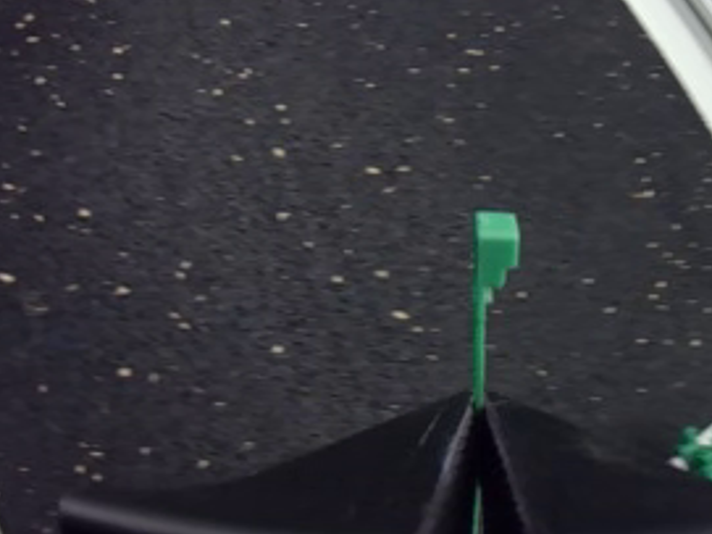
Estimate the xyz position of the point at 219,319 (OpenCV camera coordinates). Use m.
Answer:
(-0.076, 0.029, 0.322)

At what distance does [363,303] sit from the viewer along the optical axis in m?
0.34

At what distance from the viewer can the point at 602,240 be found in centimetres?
38.2

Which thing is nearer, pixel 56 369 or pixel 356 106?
pixel 56 369

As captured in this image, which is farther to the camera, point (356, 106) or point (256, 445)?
point (356, 106)

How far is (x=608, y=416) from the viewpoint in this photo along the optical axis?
1.121 feet

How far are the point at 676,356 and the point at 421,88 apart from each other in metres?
0.26

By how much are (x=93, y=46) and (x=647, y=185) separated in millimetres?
413

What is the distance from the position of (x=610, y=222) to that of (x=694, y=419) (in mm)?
152

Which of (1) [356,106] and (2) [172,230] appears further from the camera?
(1) [356,106]

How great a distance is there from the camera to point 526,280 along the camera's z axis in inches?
14.26

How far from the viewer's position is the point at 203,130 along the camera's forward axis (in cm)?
35.6

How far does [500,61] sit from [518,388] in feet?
0.78

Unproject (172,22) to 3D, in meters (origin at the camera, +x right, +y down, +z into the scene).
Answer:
(-0.134, -0.164, 0.377)

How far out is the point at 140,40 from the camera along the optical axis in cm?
36.9

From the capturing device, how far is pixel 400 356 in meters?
0.33

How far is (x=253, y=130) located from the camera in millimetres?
362

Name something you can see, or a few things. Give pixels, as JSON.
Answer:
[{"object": "green cable tie", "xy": [495, 243]}]
